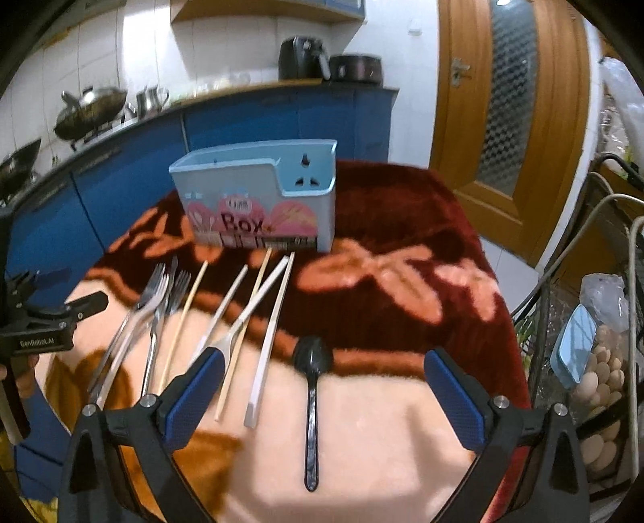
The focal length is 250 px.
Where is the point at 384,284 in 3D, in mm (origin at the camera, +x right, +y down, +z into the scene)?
(57, 5, 226)

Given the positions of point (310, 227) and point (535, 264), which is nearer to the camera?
point (310, 227)

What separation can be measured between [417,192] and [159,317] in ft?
1.29

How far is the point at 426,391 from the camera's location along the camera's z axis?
0.15 metres

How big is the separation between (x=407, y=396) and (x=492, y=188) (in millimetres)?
1453

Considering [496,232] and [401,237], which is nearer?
[401,237]

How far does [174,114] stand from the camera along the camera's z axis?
1.686ft

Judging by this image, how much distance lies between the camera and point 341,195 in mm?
365

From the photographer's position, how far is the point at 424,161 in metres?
1.32

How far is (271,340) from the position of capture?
18.3cm

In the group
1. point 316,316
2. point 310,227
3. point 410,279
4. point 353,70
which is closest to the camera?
point 316,316

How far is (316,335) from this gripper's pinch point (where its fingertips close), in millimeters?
59

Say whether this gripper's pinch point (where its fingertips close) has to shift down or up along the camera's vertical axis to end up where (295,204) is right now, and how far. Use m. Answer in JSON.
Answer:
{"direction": "up", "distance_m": 0.110}

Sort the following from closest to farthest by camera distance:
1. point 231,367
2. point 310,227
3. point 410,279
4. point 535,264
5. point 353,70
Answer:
point 231,367 → point 410,279 → point 310,227 → point 353,70 → point 535,264

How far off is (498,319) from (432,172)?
36.4 centimetres

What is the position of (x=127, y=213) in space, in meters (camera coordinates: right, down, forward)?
(-0.599, -0.202, 0.563)

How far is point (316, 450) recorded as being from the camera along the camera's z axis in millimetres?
126

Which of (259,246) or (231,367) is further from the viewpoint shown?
(259,246)

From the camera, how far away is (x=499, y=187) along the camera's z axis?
1.06 m

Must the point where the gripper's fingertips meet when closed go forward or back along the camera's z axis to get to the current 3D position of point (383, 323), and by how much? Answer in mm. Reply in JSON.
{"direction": "forward", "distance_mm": 66}

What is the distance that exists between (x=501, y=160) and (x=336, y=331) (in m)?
1.42

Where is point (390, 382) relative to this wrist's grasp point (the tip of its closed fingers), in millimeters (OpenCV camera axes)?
(46, 36, 29)

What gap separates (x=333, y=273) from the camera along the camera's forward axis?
0.786 ft

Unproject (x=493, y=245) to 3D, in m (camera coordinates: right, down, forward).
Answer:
(1.043, -0.210, 1.244)

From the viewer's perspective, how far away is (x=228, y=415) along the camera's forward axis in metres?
0.14

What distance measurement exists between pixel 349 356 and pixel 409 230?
7.68 inches

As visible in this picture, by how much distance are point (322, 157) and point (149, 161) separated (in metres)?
0.63
